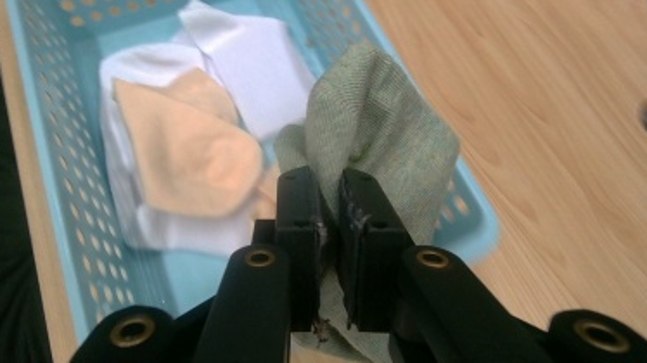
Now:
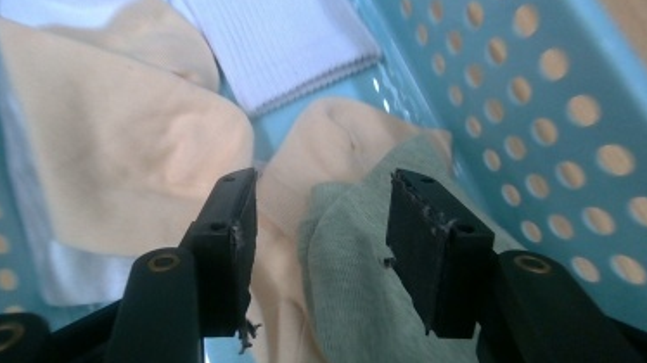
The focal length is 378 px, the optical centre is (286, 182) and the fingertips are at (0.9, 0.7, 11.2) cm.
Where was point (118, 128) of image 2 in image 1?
[182, 145]
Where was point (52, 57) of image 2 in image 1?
[147, 102]
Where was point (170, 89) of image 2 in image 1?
[214, 124]
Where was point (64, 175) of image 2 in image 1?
[154, 168]
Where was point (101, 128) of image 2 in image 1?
[172, 144]
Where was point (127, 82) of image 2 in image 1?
[189, 119]
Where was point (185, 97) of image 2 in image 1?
[222, 130]
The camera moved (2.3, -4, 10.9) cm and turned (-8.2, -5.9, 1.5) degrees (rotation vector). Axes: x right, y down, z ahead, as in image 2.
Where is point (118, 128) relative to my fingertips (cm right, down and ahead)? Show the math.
Same point in image 1: (182, 145)
Lens distortion: small
With the camera's turn undone = (182, 145) rotated by (8.2, 5.9, -1.5) degrees = (219, 93)
Shift in x = 219 - 118 = 101 px
Pixels from centre = 219 - 286 = -67 px
Depth = (focal length · move right - pixels from centre · move ahead) / shift = (378 · 2.3 - (-67) · 10.9) / 101 = (869.4 - (-730.3)) / 101 = 1599.7 / 101 = 15.8 cm
Right of the camera = (x - centre x) · depth / focal length = (118 - 286) · 15.8 / 378 = -7.0 cm
Down from the camera = (y - centre y) · depth / focal length = (128 - 182) · 15.8 / 378 = -2.3 cm
Offset = (right, down, depth) - fingertips = (-7.0, -2.3, 15.8) - (0.9, 0.7, 11.2) = (-7.9, -3.0, 4.6) cm
Between the fingers? no
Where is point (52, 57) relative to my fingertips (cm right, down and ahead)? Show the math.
Same point in image 1: (147, 102)
Lens distortion: small
With the camera's turn undone = (147, 102) rotated by (8.2, 5.9, -1.5) degrees = (182, 50)
Shift in x = 182 - 52 = 130 px
Pixels from centre = 182 - 286 = -104 px
Depth = (focal length · move right - pixels from centre · move ahead) / shift = (378 · 2.3 - (-104) · 10.9) / 130 = (869.4 - (-1133.6)) / 130 = 2003 / 130 = 15.4 cm
Right of the camera = (x - centre x) · depth / focal length = (52 - 286) · 15.4 / 378 = -9.5 cm
Down from the camera = (y - centre y) · depth / focal length = (57 - 182) · 15.4 / 378 = -5.1 cm
Offset = (right, down, depth) - fingertips = (-9.5, -5.1, 15.4) - (0.9, 0.7, 11.2) = (-10.4, -5.8, 4.2) cm
Between the fingers? no
